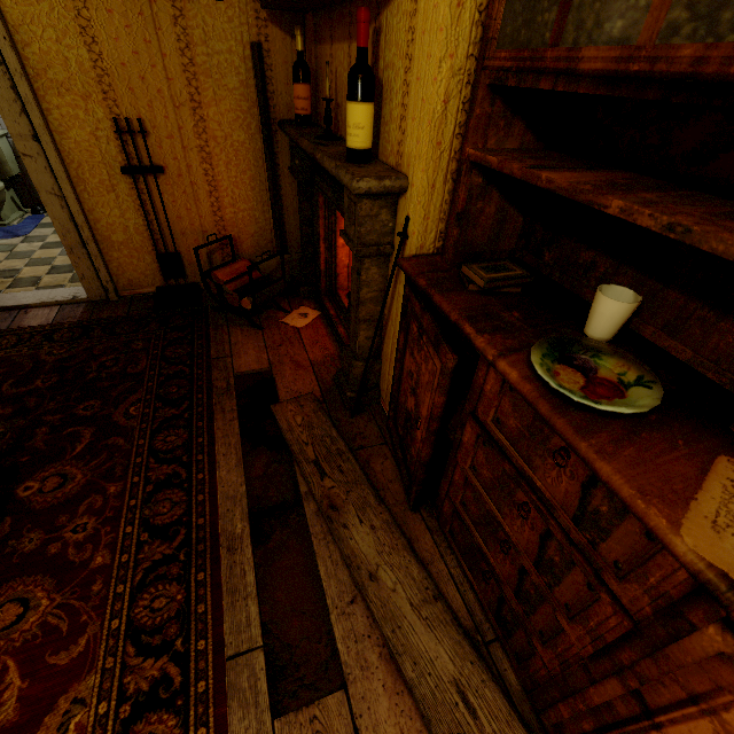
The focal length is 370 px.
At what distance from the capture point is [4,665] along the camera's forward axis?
117 cm

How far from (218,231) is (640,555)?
10.3 feet

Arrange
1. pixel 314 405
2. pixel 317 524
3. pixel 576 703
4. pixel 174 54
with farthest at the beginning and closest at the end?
pixel 174 54 → pixel 314 405 → pixel 317 524 → pixel 576 703

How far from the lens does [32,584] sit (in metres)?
1.35

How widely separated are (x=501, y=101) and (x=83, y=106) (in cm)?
250

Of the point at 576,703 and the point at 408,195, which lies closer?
the point at 576,703

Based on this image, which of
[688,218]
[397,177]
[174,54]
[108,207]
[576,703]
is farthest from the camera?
[108,207]

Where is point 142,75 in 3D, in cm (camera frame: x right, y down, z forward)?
(-136, -177, 222)

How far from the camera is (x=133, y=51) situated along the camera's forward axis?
2.15 meters

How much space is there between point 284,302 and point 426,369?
78.6 inches

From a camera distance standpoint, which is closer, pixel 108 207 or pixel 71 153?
pixel 71 153

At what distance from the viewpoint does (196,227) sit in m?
2.83

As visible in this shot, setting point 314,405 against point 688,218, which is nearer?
point 688,218

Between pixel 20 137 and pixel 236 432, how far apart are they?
2.24m

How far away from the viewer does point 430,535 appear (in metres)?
1.58

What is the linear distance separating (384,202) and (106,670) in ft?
6.24

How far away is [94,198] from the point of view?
2.52 m

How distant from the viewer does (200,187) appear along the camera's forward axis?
268 cm

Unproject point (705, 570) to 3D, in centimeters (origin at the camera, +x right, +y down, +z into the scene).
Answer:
(54, 32, 58)

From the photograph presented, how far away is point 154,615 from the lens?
4.24ft

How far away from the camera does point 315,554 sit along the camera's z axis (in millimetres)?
1492

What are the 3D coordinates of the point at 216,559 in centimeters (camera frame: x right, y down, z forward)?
(-60, 76, 145)

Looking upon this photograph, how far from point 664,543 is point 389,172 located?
54.9 inches
